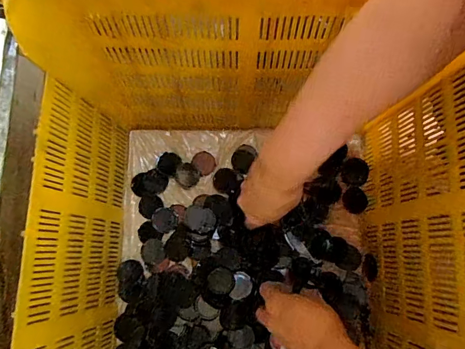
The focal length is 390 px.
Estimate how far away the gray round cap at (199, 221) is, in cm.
54.3
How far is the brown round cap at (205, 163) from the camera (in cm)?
56.3
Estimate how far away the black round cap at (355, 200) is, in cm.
53.5
